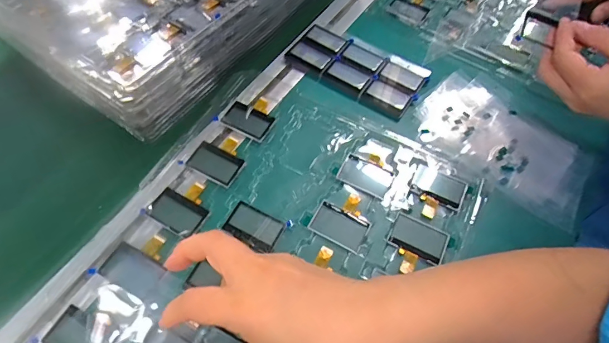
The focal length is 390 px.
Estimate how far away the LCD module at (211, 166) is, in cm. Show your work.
Opposite edges: (193, 152), (237, 174)
True size ≈ 4.5 cm
Size in the image = sqrt((237 - 193)^2 + (174 - 152)^2) = 49 px
Depth = focal length * true size / size in the image = 390 * 4.5 / 49 = 35.8 cm
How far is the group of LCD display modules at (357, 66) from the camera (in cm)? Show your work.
Opposite edges: (299, 39), (418, 97)
True size ≈ 14.4 cm
Size in the image = sqrt((418 - 299)^2 + (97 - 39)^2) = 132 px
Depth = focal length * true size / size in the image = 390 * 14.4 / 132 = 42.5 cm
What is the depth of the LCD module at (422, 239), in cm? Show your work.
Opposite edges: (392, 226), (445, 252)
True size ≈ 4.9 cm
Size in the image = sqrt((445 - 392)^2 + (252 - 226)^2) = 59 px
Depth = focal length * true size / size in the image = 390 * 4.9 / 59 = 32.4 cm
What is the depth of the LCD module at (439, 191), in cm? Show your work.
Opposite edges: (412, 176), (464, 199)
True size ≈ 5.0 cm
Size in the image = sqrt((464 - 412)^2 + (199 - 176)^2) = 57 px
Depth = focal length * true size / size in the image = 390 * 5.0 / 57 = 34.2 cm
